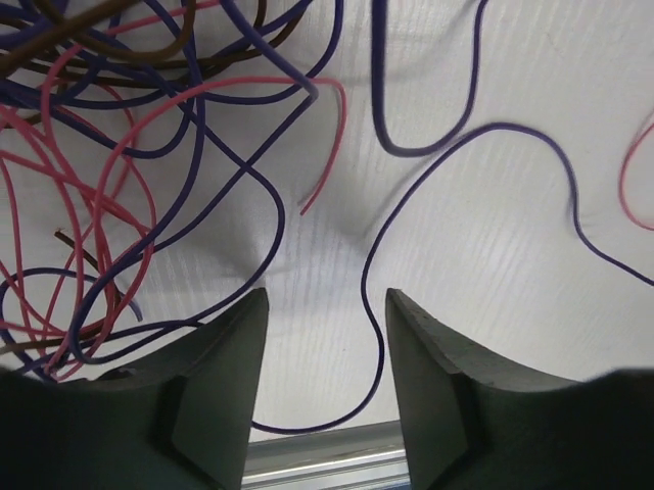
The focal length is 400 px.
Which of the two, the spot at pixel (554,298) or the spot at pixel (138,72), is further from the camera? The spot at pixel (554,298).
Would you say the spot at pixel (550,182) or the spot at pixel (205,454) is farther from the camera? The spot at pixel (550,182).
At what distance from the camera does the spot at pixel (159,135) appear? About 110 millimeters.
